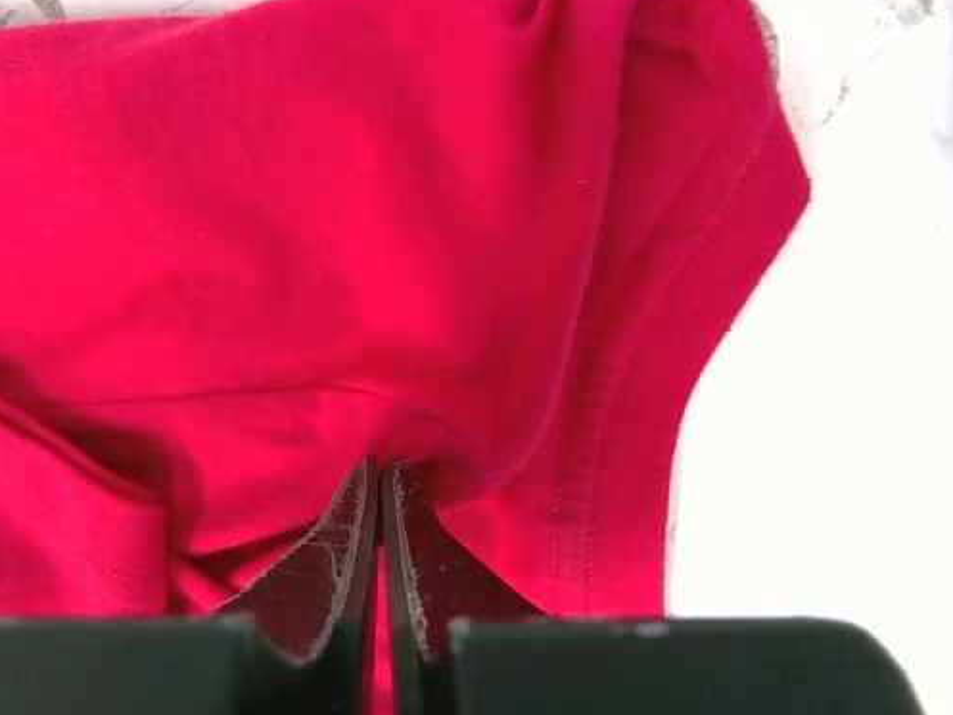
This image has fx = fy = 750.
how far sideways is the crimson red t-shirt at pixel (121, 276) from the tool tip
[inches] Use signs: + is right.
-2.0
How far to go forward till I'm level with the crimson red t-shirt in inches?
1.1
